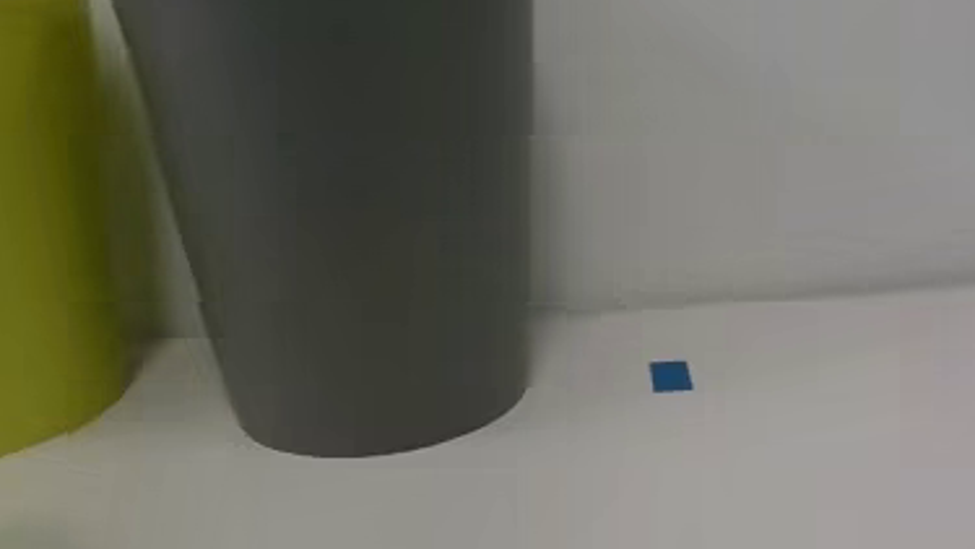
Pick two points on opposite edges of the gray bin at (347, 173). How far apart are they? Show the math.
Physical size: about 16.0 cm
Edges: (178, 213), (527, 173)
Size in the image = sqrt((527 - 178)^2 + (213 - 173)^2) = 351 px
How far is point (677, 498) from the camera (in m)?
0.401
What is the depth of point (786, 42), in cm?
54.7
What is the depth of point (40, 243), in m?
0.507
